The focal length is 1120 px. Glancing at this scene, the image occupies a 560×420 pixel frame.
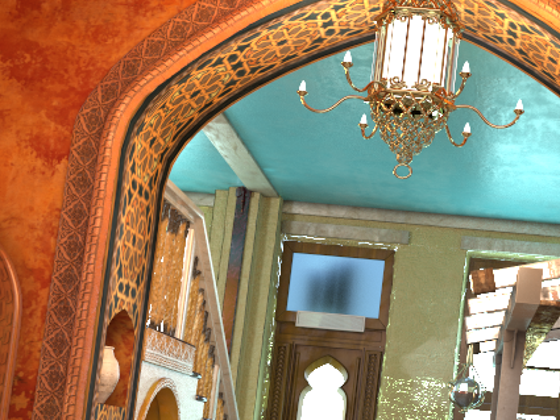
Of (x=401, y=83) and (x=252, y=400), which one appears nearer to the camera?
(x=401, y=83)

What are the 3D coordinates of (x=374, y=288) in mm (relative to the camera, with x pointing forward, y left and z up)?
(15097, -1280, -1059)

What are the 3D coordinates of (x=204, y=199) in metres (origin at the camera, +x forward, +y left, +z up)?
(15.48, 0.98, 0.11)

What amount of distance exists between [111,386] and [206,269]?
271 centimetres

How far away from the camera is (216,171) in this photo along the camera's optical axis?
14223 mm

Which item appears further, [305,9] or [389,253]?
[389,253]

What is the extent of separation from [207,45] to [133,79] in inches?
20.3

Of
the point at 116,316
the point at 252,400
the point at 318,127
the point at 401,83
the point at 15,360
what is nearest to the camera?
the point at 401,83

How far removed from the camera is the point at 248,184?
14.5 metres

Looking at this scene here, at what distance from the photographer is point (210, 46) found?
299 inches

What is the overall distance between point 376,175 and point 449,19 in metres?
7.12

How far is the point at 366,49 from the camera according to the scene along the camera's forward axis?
938 cm

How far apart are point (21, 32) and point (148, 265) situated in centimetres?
177

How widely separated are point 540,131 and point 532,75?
2574 mm

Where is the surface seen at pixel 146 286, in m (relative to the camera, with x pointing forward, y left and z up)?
(8.37, 0.94, -0.57)

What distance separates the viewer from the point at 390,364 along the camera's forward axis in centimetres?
1467

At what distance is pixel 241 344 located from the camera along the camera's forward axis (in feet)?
47.5

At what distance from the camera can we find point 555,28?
24.0ft

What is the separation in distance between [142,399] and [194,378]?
1516 millimetres

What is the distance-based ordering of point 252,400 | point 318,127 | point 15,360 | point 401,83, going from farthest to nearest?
point 252,400, point 318,127, point 15,360, point 401,83

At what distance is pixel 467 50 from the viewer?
907 centimetres

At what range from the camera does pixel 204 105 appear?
843 centimetres
